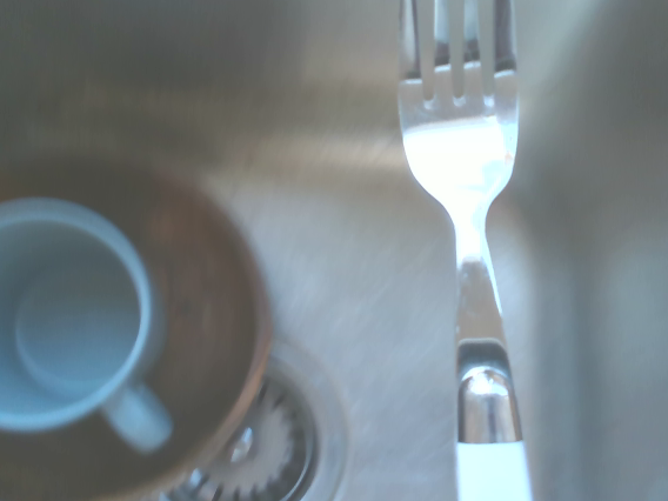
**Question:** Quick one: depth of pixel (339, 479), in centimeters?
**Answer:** Approx. 37.3 cm.

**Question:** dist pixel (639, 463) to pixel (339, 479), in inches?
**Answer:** Approx. 5.7 in.

